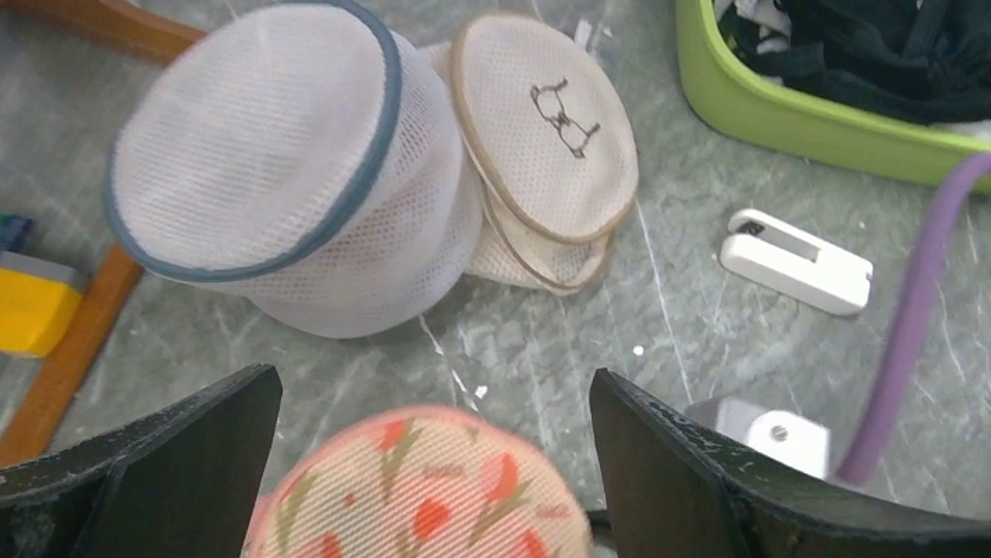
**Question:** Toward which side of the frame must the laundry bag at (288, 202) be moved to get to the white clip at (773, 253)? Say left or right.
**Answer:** right

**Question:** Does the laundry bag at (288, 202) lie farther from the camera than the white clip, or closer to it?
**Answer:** closer

